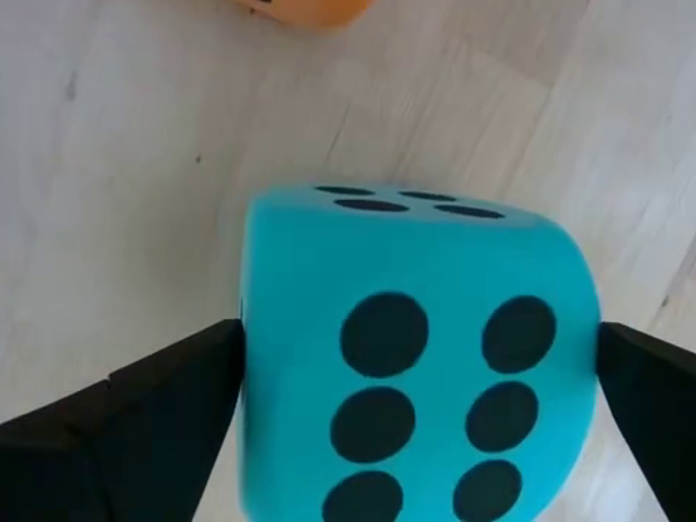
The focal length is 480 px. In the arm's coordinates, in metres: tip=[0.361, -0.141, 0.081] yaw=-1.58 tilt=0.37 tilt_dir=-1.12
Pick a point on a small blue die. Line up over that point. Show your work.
Small blue die: at (421, 304)
Spot straight below the gripper: (415, 343)
Error right in the image ~ -0.003 m
Error up in the image ~ 0.012 m
Image right, in the arm's axes = (cos(yaw), sin(yaw)) = (cos(-1.58), sin(-1.58)) = (-0.009, -1.000)
Image up, in the arm's axes = (-sin(yaw), cos(yaw)) = (1.000, -0.009)
Move = error right * image right + error up * image up = -0.003 * (-0.009, -1.000) + 0.012 * (1.000, -0.009) = (0.012, 0.003) m
New position = tip + move = (0.361, -0.141) + (0.012, 0.003) = (0.373, -0.138) m
Distance to move = sqrt(0.012**2 + 0.003**2) = 0.012 m
Already lined up (within 0.02 m)? 0.012 < 0.02, so yes
